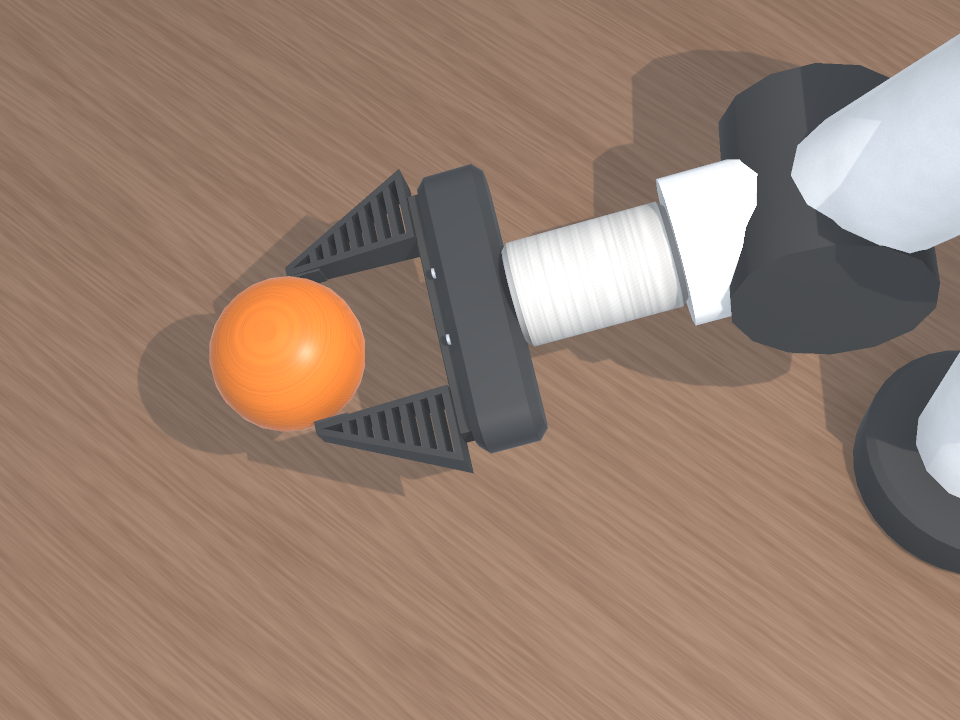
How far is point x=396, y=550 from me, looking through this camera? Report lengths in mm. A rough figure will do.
758

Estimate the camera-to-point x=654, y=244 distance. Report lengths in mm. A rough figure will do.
654

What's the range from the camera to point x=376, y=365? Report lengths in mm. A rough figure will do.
813

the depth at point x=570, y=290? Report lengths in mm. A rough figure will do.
658

